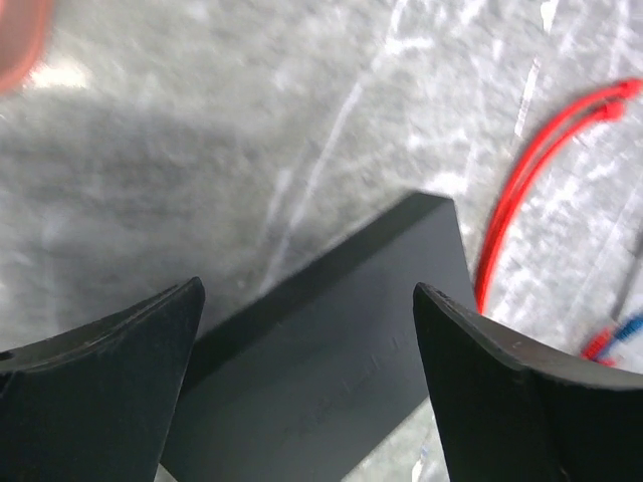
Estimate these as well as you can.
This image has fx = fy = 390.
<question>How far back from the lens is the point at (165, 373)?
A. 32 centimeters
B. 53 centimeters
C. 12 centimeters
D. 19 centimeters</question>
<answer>C</answer>
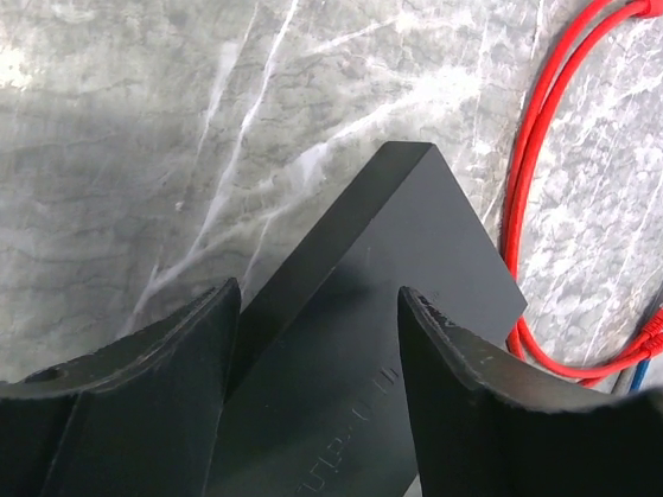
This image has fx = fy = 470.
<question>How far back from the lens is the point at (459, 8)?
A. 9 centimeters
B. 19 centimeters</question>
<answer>B</answer>
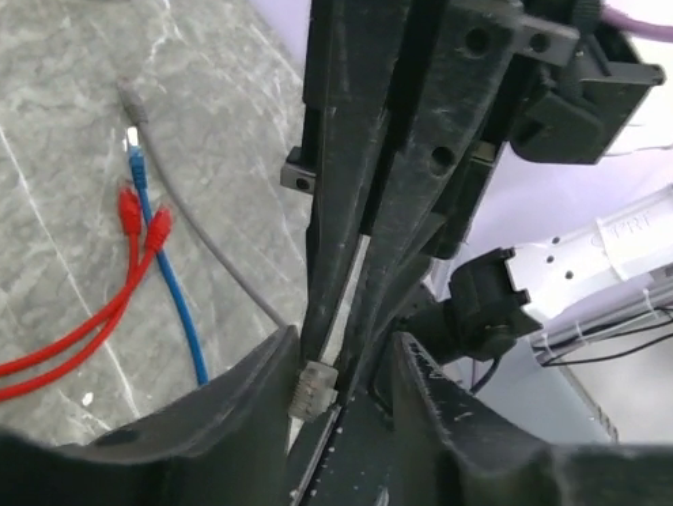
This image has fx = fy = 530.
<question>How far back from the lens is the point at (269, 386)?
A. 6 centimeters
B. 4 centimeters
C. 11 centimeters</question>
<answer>C</answer>
